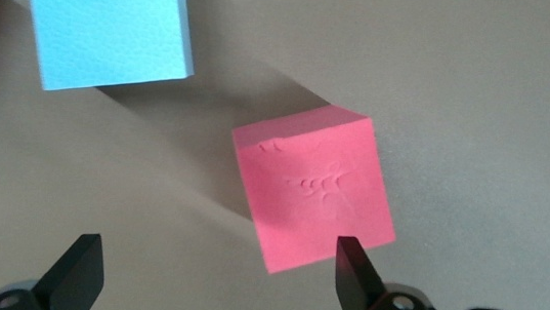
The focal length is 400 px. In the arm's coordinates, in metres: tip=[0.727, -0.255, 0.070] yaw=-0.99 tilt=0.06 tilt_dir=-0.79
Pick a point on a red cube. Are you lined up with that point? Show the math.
Red cube: pixel (314, 188)
Where the gripper would land: (219, 203)
Error right in the picture: about 0.043 m
Error up in the picture: about 0.026 m
Picture right, in the arm's axes = (cos(yaw), sin(yaw)) = (cos(-0.99), sin(-0.99)) = (0.549, -0.836)
Picture up, in the arm's axes = (-sin(yaw), cos(yaw)) = (0.836, 0.549)
Move = error right * picture right + error up * picture up = 0.043 * (0.549, -0.836) + 0.026 * (0.836, 0.549) = (0.045, -0.022) m
New position = tip + move = (0.727, -0.255) + (0.045, -0.022) = (0.772, -0.277) m
Distance to move = sqrt(0.045^2 + (-0.022)^2) = 0.050 m
Lined up (within 0.02 m)? 0.050 >= 0.02, so no
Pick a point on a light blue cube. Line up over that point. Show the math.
Light blue cube: pixel (109, 11)
Where the gripper would land: (219, 203)
Error right in the picture: about -0.044 m
Error up in the picture: about 0.103 m
Picture right, in the arm's axes = (cos(yaw), sin(yaw)) = (cos(-0.99), sin(-0.99)) = (0.549, -0.836)
Picture up, in the arm's axes = (-sin(yaw), cos(yaw)) = (0.836, 0.549)
Move = error right * picture right + error up * picture up = -0.044 * (0.549, -0.836) + 0.103 * (0.836, 0.549) = (0.062, 0.093) m
New position = tip + move = (0.727, -0.255) + (0.062, 0.093) = (0.789, -0.162) m
Distance to move = sqrt(0.062^2 + 0.093^2) = 0.112 m
Lined up before the move (within 0.02 m)? 0.112 >= 0.02, so no
